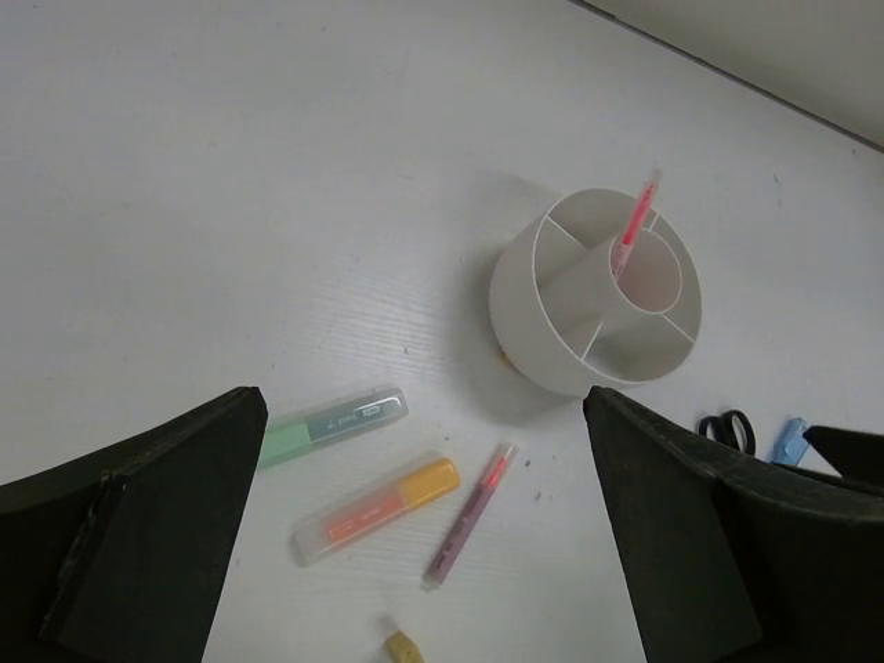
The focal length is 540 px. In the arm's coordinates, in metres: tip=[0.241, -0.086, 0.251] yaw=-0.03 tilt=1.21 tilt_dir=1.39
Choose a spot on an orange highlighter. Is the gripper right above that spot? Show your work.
Orange highlighter: at (339, 525)
Going straight down, the gripper lands at: (310, 460)
Gap right in the picture ≈ 0.020 m
Gap up in the picture ≈ -0.041 m
Picture right, in the arm's axes = (cos(yaw), sin(yaw)) = (cos(-0.03), sin(-0.03)) = (1.000, -0.030)
Picture up, in the arm's axes = (-sin(yaw), cos(yaw)) = (0.030, 1.000)
Move = gap right · picture right + gap up · picture up = 0.020 · (1.000, -0.030) + (-0.041) · (0.030, 1.000) = (0.019, -0.042) m
New position = tip + move = (0.241, -0.086) + (0.019, -0.042) = (0.260, -0.128) m
Length of the move = √(0.019² + (-0.042)²) = 0.046 m
Lined up (within 0.02 m)? 0.046 ≥ 0.02, so no
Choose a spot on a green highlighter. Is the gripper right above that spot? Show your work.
Green highlighter: at (290, 441)
Going straight down, the gripper lands at: (310, 460)
Gap right in the picture ≈ -0.015 m
Gap up in the picture ≈ 0.012 m
Picture right, in the arm's axes = (cos(yaw), sin(yaw)) = (cos(-0.03), sin(-0.03)) = (1.000, -0.030)
Picture up, in the arm's axes = (-sin(yaw), cos(yaw)) = (0.030, 1.000)
Move = gap right · picture right + gap up · picture up = -0.015 · (1.000, -0.030) + 0.012 · (0.030, 1.000) = (-0.015, 0.012) m
New position = tip + move = (0.241, -0.086) + (-0.015, 0.012) = (0.226, -0.074) m
Length of the move = √((-0.015)² + 0.012²) = 0.019 m
Lined up (within 0.02 m)? 0.019 < 0.02, so yes
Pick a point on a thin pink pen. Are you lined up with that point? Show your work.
Thin pink pen: at (615, 268)
Going straight down, the gripper lands at: (310, 460)
Gap right in the picture ≈ 0.184 m
Gap up in the picture ≈ 0.126 m
Picture right, in the arm's axes = (cos(yaw), sin(yaw)) = (cos(-0.03), sin(-0.03)) = (1.000, -0.030)
Picture up, in the arm's axes = (-sin(yaw), cos(yaw)) = (0.030, 1.000)
Move = gap right · picture right + gap up · picture up = 0.184 · (1.000, -0.030) + 0.126 · (0.030, 1.000) = (0.188, 0.120) m
New position = tip + move = (0.241, -0.086) + (0.188, 0.120) = (0.429, 0.034) m
Length of the move = √(0.188² + 0.120²) = 0.223 m
Lined up (within 0.02 m)? 0.223 ≥ 0.02, so no
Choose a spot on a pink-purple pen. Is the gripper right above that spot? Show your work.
Pink-purple pen: at (504, 455)
Going straight down, the gripper lands at: (310, 460)
Gap right in the picture ≈ 0.147 m
Gap up in the picture ≈ 0.007 m
Picture right, in the arm's axes = (cos(yaw), sin(yaw)) = (cos(-0.03), sin(-0.03)) = (1.000, -0.030)
Picture up, in the arm's axes = (-sin(yaw), cos(yaw)) = (0.030, 1.000)
Move = gap right · picture right + gap up · picture up = 0.147 · (1.000, -0.030) + 0.007 · (0.030, 1.000) = (0.147, 0.003) m
New position = tip + move = (0.241, -0.086) + (0.147, 0.003) = (0.388, -0.083) m
Length of the move = √(0.147² + 0.003²) = 0.147 m
Lined up (within 0.02 m)? 0.147 ≥ 0.02, so no
